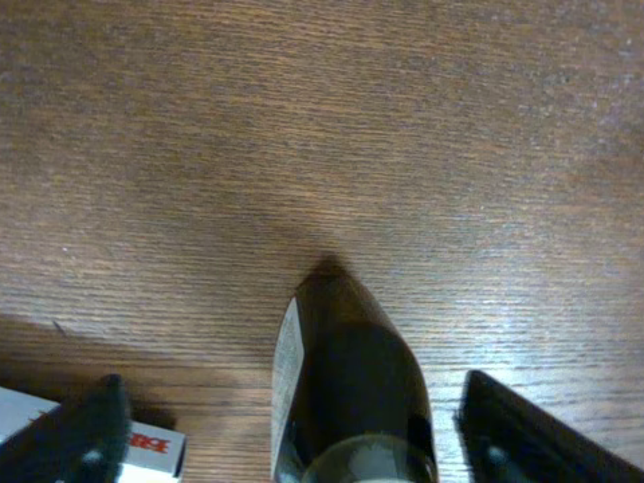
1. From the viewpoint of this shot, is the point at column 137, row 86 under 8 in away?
Yes
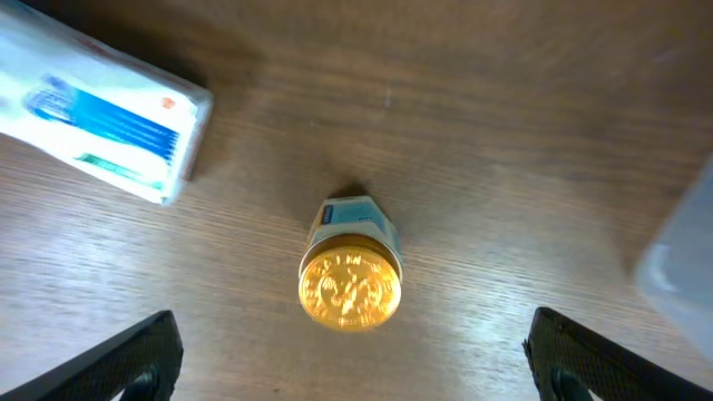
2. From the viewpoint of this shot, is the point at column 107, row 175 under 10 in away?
Yes
